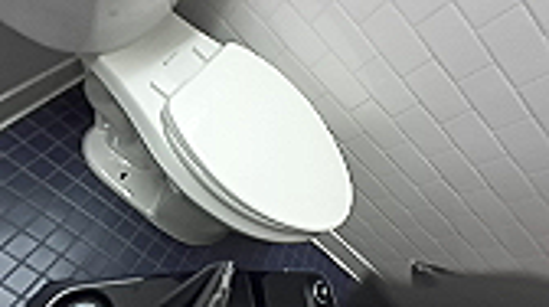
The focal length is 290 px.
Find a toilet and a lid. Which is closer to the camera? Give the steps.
Toilet: at (210, 145), depth ≈ 53.4 cm
Lid: at (246, 129), depth ≈ 58.8 cm
Compare the depths: 53.4 < 58.8
Closer to the camera: toilet
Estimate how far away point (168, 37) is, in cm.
61.3
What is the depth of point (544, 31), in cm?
50.9
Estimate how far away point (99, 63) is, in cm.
53.9
